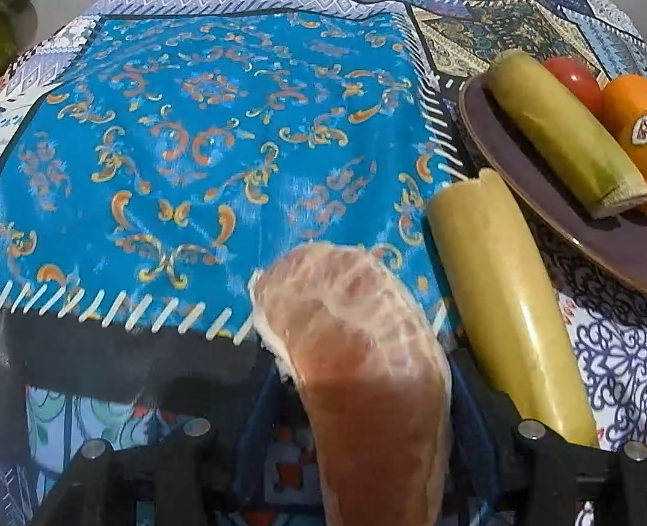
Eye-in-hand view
[INFO] the spot at pixel 294,156 camera depth (m): 0.15
[INFO] the spot at pixel 76,384 camera distance (m): 0.10
[INFO] range to the spot at pixel 195,467 (m): 0.07
[INFO] the spot at pixel 355,502 compared to the spot at pixel 203,390, nearer: spot at pixel 355,502
[INFO] the spot at pixel 347,106 depth value (m): 0.17
[INFO] the spot at pixel 439,53 observed depth (m): 0.23
